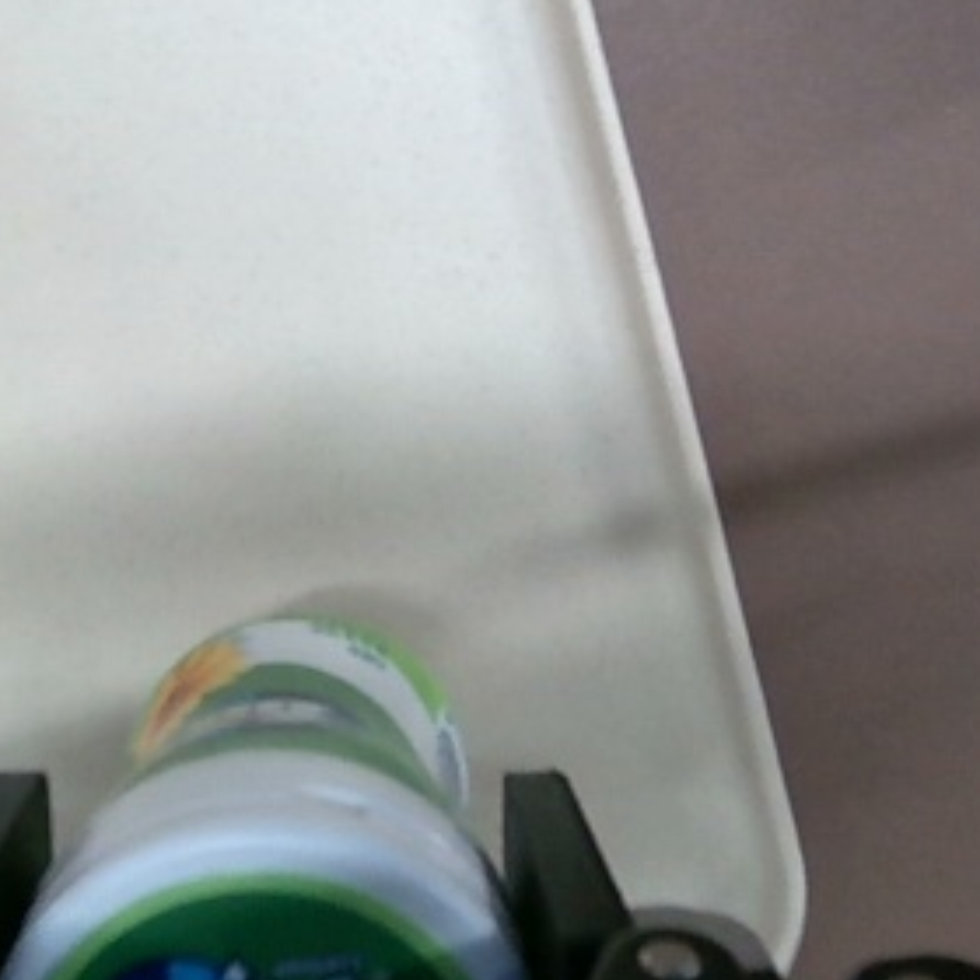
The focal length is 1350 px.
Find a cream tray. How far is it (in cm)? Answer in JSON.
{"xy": [292, 218], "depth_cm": 24.4}
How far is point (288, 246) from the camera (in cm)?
24.5
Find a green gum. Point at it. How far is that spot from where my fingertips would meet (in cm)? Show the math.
Where the fingertips would meet: pixel (287, 822), depth: about 15.5 cm
Green gum: pixel (271, 922), depth: about 12.3 cm
Ahead = object depth - fingertip depth = 12.3 - 15.5 = -3.2 cm
Right of the fingertips: about 0.0 cm
Down from the fingertips: about -0.2 cm
Straight-line distance = sqrt(ahead^2 + right^2 + down^2) = sqrt((-3.2)^2 + 0.0^2 + (-0.2)^2) = 3.2 cm
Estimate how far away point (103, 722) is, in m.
0.256
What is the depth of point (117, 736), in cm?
25.7
